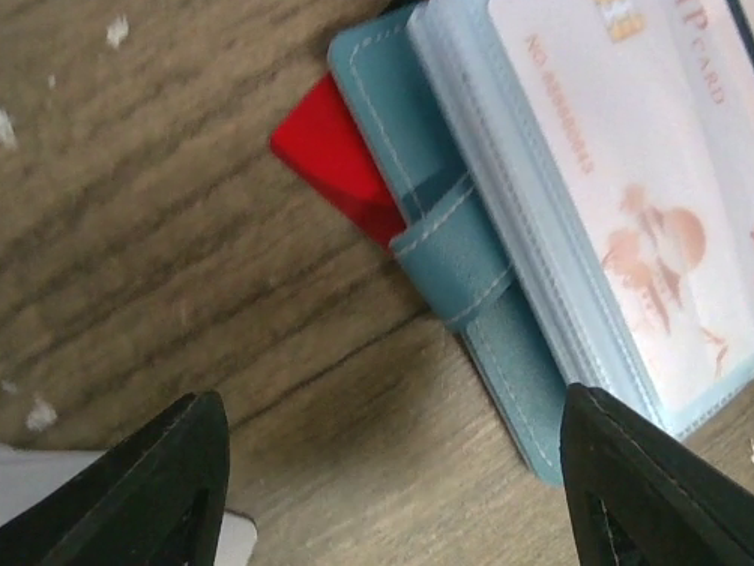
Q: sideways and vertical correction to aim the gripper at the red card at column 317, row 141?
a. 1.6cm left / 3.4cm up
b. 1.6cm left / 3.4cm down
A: a. 1.6cm left / 3.4cm up
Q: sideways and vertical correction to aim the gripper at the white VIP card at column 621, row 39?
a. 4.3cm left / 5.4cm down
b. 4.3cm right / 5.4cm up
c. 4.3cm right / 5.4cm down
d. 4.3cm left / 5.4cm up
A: b. 4.3cm right / 5.4cm up
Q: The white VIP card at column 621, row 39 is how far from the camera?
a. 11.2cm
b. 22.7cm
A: a. 11.2cm
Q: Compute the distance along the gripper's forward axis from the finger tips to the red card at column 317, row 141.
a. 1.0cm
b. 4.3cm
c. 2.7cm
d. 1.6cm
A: b. 4.3cm
